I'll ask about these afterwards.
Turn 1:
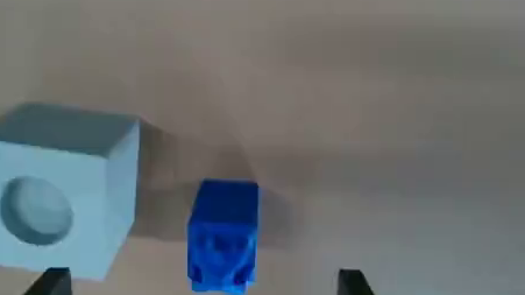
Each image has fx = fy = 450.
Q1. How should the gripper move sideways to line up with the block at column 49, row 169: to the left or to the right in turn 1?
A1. left

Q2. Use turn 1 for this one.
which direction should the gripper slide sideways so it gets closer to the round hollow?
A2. left

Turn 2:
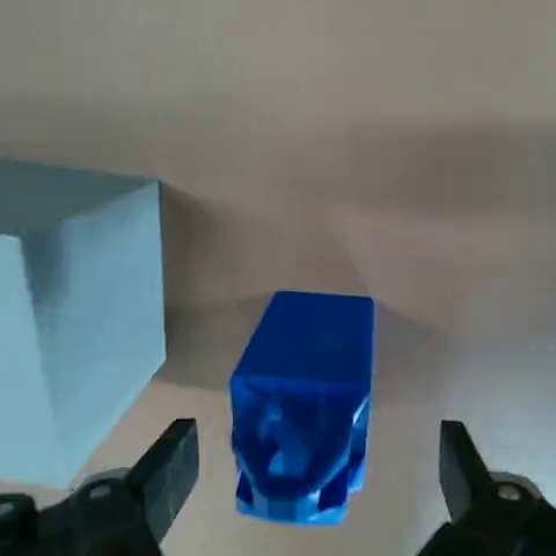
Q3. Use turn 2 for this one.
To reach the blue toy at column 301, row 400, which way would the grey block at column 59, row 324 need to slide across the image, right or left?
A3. right

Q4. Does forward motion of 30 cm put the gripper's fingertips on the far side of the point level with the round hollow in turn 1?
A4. yes

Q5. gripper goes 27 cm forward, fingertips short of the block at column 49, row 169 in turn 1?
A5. no

